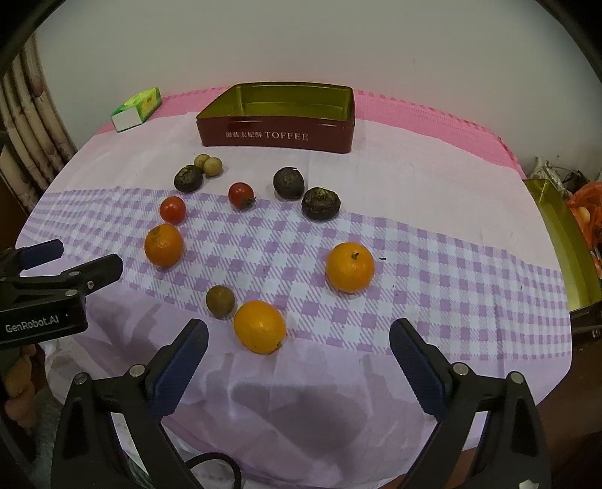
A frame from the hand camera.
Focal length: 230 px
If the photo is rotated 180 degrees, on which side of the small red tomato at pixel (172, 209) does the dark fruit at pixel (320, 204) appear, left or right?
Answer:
left
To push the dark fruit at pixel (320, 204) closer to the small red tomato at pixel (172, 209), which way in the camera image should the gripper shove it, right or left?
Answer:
left
